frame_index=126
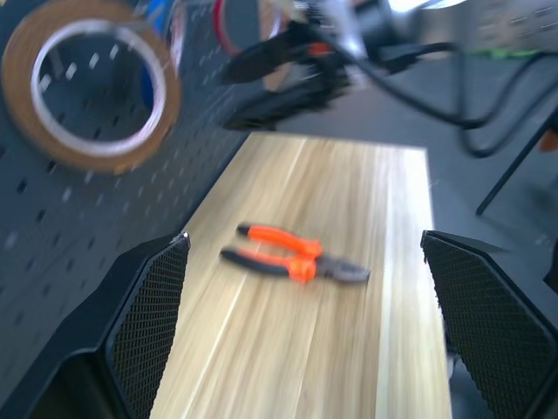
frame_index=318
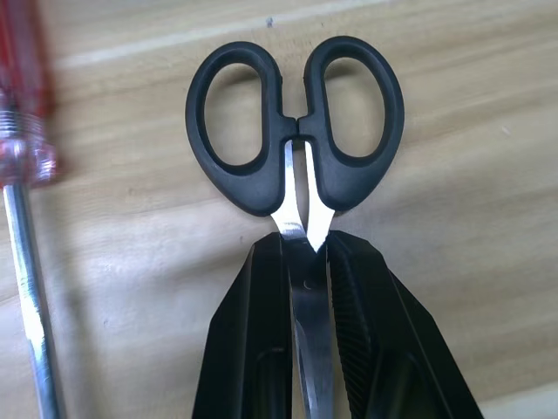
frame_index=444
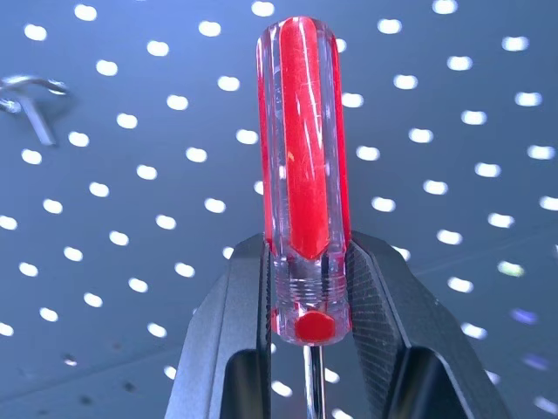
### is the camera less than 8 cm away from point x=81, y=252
No.

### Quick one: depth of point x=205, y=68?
16.0 cm.

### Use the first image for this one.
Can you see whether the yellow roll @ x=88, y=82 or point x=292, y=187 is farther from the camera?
Point x=292, y=187.

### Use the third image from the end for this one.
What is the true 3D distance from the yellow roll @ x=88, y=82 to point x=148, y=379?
21.6 cm.

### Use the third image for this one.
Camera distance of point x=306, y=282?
9.2 cm.

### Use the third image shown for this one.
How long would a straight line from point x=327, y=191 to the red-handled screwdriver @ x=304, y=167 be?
0.9 cm.

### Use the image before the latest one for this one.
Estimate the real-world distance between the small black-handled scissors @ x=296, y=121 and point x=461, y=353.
8.8 cm.

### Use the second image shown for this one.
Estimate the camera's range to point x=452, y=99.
11.7 cm.

